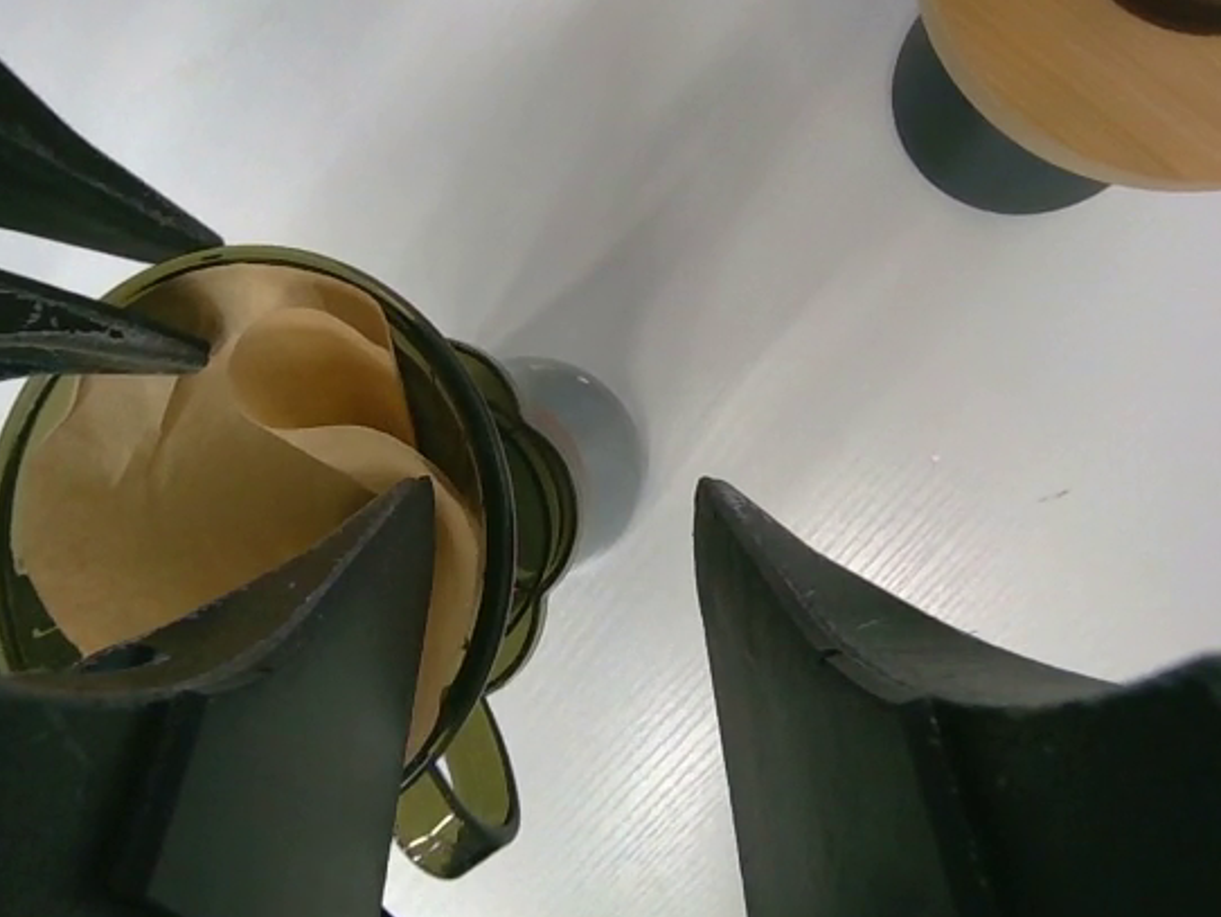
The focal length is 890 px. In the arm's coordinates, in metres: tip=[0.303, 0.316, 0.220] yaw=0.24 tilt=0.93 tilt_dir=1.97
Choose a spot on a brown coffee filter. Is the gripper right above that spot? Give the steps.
Brown coffee filter: at (165, 487)
Where the gripper would land: (665, 442)
Offset right in the image ≈ -0.063 m
Offset up in the image ≈ 0.001 m
Image right, in the arm's axes = (cos(yaw), sin(yaw)) = (cos(0.24), sin(0.24)) = (0.971, 0.238)
Image up, in the arm's axes = (-sin(yaw), cos(yaw)) = (-0.238, 0.971)
Move = offset right × image right + offset up × image up = -0.063 × (0.971, 0.238) + 0.001 × (-0.238, 0.971) = (-0.061, -0.014) m
Goal = tip + move = (0.303, 0.316) + (-0.061, -0.014) = (0.242, 0.302) m
Length of the move = √((-0.061)² + (-0.014)²) = 0.063 m
Lined up (within 0.02 m)? 0.063 ≥ 0.02, so no
